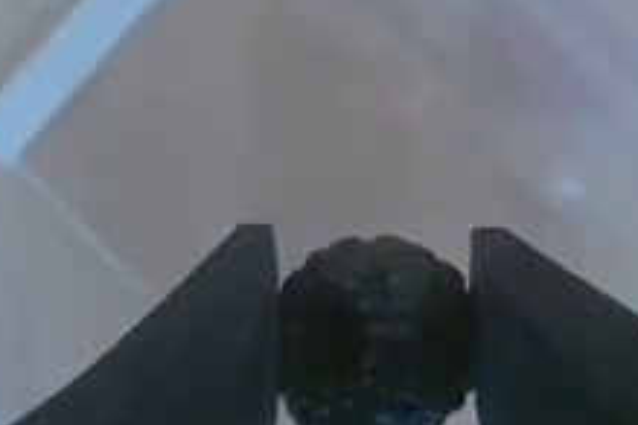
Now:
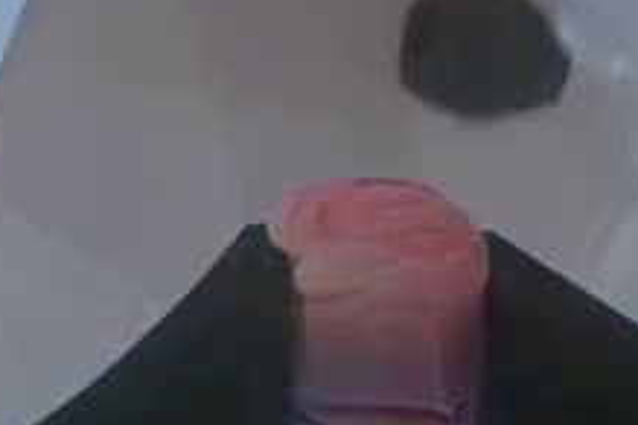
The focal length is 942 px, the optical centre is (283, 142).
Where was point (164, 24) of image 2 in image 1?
[235, 82]
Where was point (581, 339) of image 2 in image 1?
on the gripper
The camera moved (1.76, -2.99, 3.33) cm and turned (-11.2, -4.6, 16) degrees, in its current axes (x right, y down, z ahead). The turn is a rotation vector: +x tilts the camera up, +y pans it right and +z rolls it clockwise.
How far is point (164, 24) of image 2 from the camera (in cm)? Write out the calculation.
In image 1: (235, 82)
Lens distortion: small
Without the rotation = (235, 82) rotated by (11.2, 4.6, -16) degrees = (268, -99)
Parallax in y = -99 - 24 = -123 px
Pixels from centre = -99 - 142 = -241 px
Depth = (focal length · move down - pixels from centre · move ahead) / parallax = (942 · (-2.99) - (-241) · 3.33) / (-123) = (-2816.58 - (-802.53)) / (-123) = -2014.05 / (-123) = 16.4 cm
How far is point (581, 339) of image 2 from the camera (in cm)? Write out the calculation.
In image 1: it moves with the camera, so can't triangulate
Depth ≈ 7.9 cm
